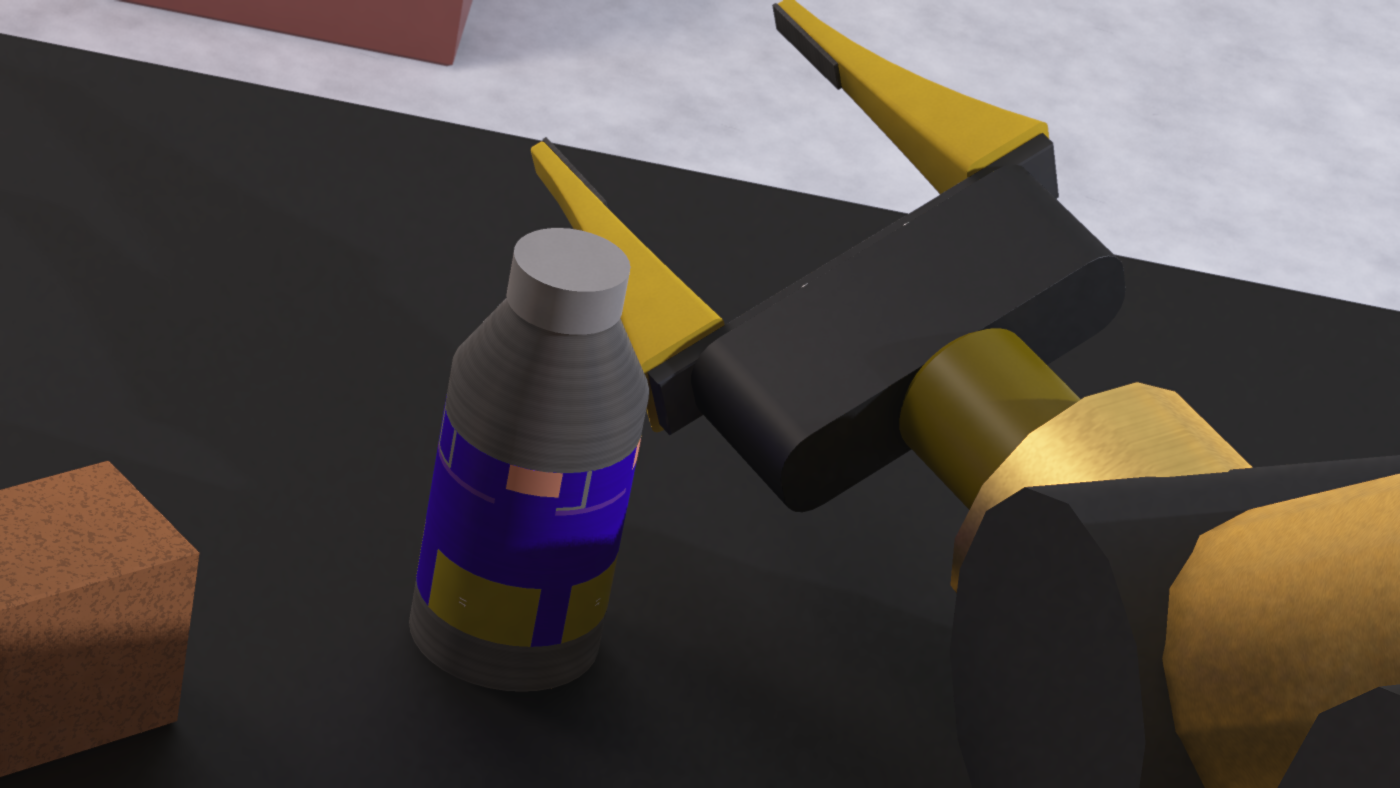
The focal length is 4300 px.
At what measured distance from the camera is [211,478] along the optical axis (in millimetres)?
1195

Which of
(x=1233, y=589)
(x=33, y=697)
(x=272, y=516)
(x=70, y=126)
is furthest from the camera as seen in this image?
(x=70, y=126)

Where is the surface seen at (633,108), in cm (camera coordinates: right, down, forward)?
(-4.3, -18.3, 275.1)

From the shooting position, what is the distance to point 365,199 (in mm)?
1333

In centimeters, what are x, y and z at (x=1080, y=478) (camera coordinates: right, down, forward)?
(9.6, 2.1, 108.6)

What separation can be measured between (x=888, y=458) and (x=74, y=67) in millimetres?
347

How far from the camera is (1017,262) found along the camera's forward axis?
45.78 inches

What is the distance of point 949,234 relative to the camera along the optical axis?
3.846ft

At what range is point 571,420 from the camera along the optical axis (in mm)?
1093

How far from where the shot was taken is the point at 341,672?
1.132 m

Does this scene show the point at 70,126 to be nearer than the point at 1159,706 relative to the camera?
No

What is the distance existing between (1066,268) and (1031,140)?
0.051 m

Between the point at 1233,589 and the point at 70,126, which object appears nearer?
the point at 1233,589

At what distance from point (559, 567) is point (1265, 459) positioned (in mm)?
275

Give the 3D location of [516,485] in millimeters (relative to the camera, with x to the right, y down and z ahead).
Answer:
(-47, 23, 1102)

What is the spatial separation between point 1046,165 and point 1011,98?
1.661 metres

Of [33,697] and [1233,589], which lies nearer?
[1233,589]

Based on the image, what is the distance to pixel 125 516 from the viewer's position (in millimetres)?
1079

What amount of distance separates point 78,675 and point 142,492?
12.2cm

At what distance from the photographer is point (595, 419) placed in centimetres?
109.6

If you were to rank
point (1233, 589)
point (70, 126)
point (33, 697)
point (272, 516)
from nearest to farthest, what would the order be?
1. point (1233, 589)
2. point (33, 697)
3. point (272, 516)
4. point (70, 126)

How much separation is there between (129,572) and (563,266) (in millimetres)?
134

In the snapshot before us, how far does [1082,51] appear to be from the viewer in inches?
115.06
